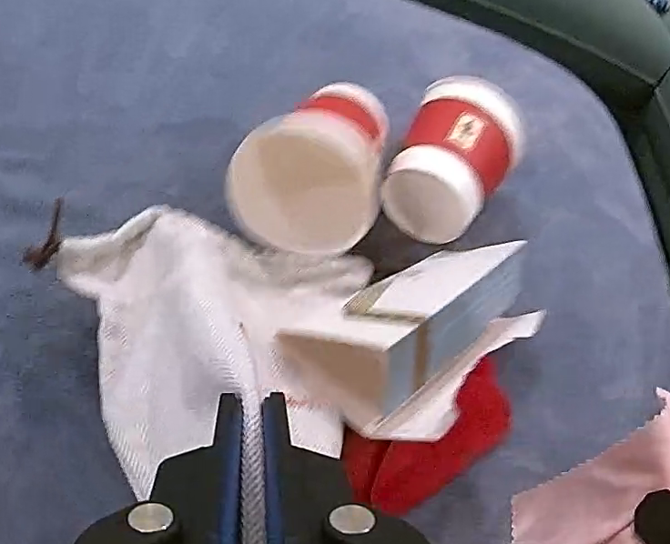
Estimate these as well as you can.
1. Farther one, point (x=118, y=216) or point (x=416, y=223)? Reply in plain English.
Of point (x=118, y=216) and point (x=416, y=223), the more distant from the viewpoint is point (x=416, y=223).
2. Farther one, point (x=98, y=230) or point (x=15, y=542)? Reply in plain English.
Of point (x=98, y=230) and point (x=15, y=542), the more distant from the viewpoint is point (x=98, y=230).
3. Let me know the depth of point (x=539, y=349). Use centimeters. Reply in plain English.
Looking through the camera, point (x=539, y=349) is about 30.1 centimetres away.
4. how far is it point (x=539, y=349) to point (x=531, y=383)
Use centimeters. Reply in plain English.
The 3D distance between point (x=539, y=349) and point (x=531, y=383) comes to 2.4 centimetres.
5. Say the depth of point (x=573, y=378). Use centimeters. Reply in plain English.
The camera sees point (x=573, y=378) at a depth of 29.9 centimetres.
6. depth from camera for point (x=531, y=383)
Use centimeters. Reply in plain English.
The distance between the camera and point (x=531, y=383) comes out to 28.7 centimetres.
7. Find the real distance, not the image one, between point (x=118, y=216) and point (x=98, y=230). Use centimeters. Reply in plain English.
The estimated distance from point (x=98, y=230) to point (x=118, y=216) is 1.3 centimetres.
8. If you stretched a string from point (x=416, y=223) straight to point (x=573, y=378), how long would it be (centimeters)? Reply in plain English.
Measured in 3D, the distance from point (x=416, y=223) to point (x=573, y=378) is 12.8 centimetres.
